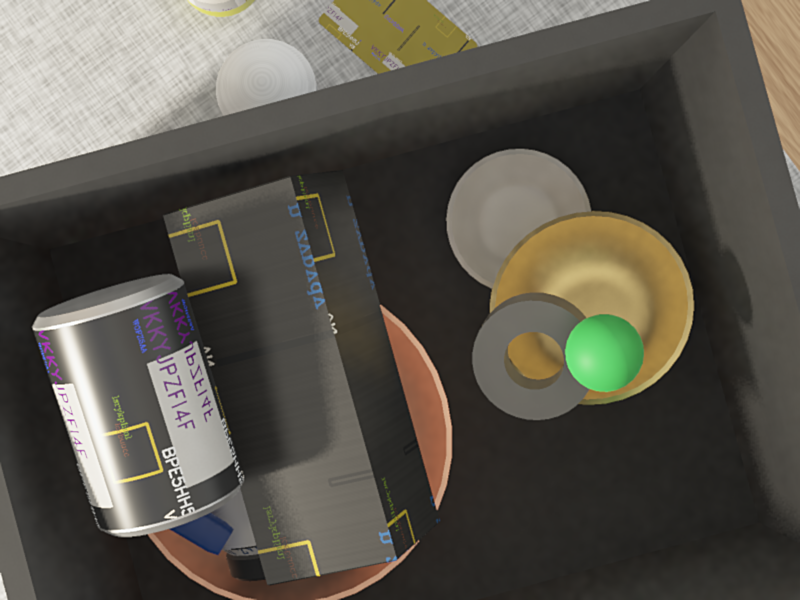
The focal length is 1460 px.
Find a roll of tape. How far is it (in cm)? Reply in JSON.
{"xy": [499, 365], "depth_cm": 78.2}
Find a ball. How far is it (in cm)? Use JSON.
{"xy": [262, 75], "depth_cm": 84.0}
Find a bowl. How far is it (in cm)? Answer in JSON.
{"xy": [601, 282], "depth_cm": 84.5}
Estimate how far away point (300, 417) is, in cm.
71.8
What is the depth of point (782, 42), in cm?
182.9
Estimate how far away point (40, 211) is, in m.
0.731
